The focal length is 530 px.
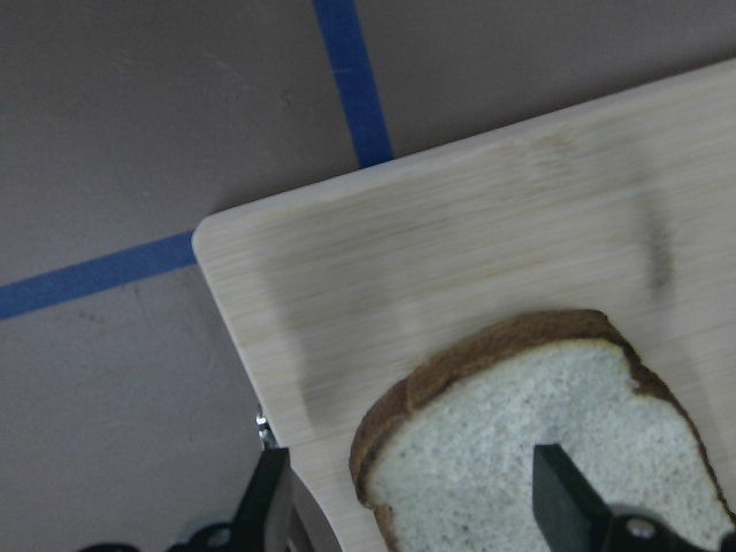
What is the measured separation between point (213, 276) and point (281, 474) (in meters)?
0.055

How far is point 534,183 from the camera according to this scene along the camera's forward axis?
0.140 metres

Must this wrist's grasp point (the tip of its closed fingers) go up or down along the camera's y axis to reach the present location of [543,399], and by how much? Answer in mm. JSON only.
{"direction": "up", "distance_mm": 23}

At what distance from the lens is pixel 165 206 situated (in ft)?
0.490

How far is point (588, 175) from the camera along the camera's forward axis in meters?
0.141

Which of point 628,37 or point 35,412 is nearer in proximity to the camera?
point 628,37

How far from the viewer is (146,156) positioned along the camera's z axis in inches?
5.66

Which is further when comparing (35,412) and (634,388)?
(35,412)

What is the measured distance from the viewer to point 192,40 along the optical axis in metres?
0.134

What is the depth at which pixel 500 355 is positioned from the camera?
5.72 inches

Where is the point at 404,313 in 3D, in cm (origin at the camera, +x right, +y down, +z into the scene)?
(0.8, 1.2, 15.2)

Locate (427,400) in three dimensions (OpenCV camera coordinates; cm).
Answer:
(1.5, 3.6, 14.9)

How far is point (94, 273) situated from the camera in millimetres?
155

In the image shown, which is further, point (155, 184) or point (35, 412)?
point (35, 412)

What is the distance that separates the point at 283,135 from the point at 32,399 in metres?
0.119

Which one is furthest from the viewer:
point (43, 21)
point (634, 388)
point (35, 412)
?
point (35, 412)

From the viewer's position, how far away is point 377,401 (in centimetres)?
16.2

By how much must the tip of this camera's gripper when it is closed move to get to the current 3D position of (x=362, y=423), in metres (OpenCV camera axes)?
(-0.014, -0.013, 0.004)

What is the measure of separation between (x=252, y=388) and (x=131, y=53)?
10.4 cm

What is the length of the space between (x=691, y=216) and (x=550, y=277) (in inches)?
1.65

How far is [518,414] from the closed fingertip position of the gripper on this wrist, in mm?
36

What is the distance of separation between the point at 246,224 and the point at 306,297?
2.6 cm

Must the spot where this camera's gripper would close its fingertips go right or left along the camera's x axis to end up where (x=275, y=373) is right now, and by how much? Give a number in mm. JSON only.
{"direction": "left", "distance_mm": 40}

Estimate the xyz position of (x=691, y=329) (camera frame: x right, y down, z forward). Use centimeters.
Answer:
(9.7, 1.7, 16.2)

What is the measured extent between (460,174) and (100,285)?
4.29 inches

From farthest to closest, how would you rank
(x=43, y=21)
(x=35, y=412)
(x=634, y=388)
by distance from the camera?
(x=35, y=412), (x=634, y=388), (x=43, y=21)

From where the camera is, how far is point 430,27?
13.6 cm
